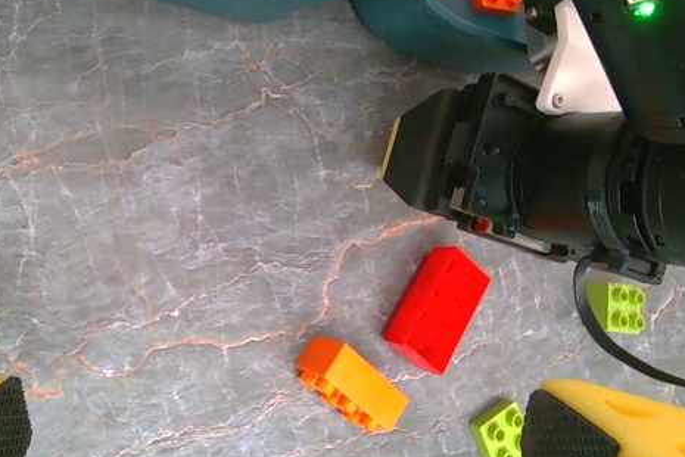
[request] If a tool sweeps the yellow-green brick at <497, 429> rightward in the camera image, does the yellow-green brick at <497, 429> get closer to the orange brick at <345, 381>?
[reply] no
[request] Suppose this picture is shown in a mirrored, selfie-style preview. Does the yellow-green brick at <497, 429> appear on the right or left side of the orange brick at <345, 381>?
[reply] left
